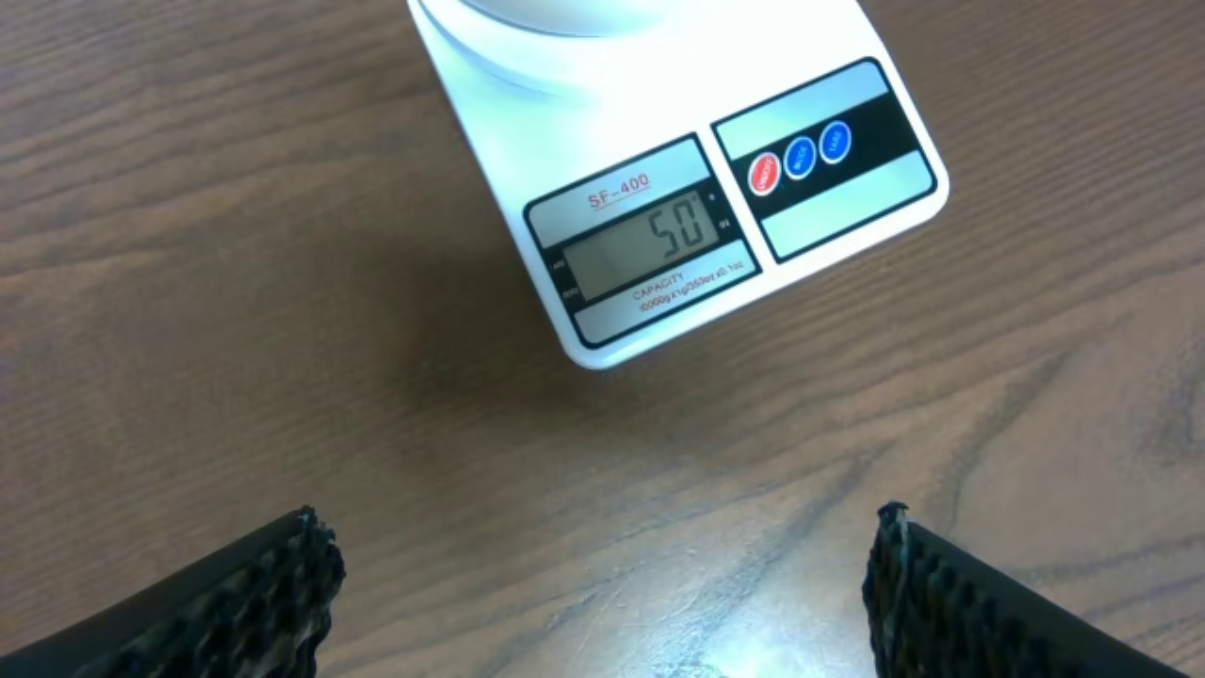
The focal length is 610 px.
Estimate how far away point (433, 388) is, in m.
0.219
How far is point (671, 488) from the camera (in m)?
0.213
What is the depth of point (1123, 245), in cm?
22.9
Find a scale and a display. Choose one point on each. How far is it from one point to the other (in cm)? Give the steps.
Scale: pixel (701, 142), depth ≈ 21.6 cm
Display: pixel (659, 236), depth ≈ 21.2 cm
Offset across the image ≈ 3.7 cm
Depth offset = 21.6 - 21.2 = 0.4 cm
Distance = √(offset across the image² + depth offset²) = √(3.7² + 0.4²) = 3.7 cm
